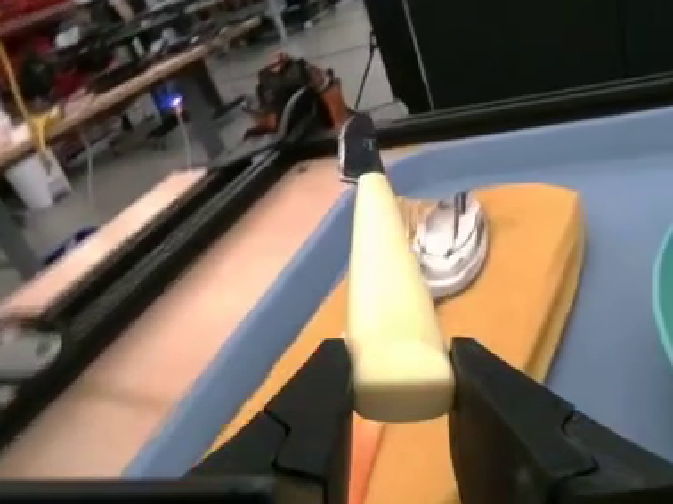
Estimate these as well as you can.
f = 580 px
[request] Which direction, right or left, gets the orange napkin near (524, 252) over to the cream-handled utensil near (389, 303)? Answer in JSON.
[reply] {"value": "left"}
[request] In this wrist-camera image, is the orange napkin near (524, 252) closer to the camera than the cream-handled utensil near (389, 303) or farther from it? Answer in JSON.
[reply] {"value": "farther"}
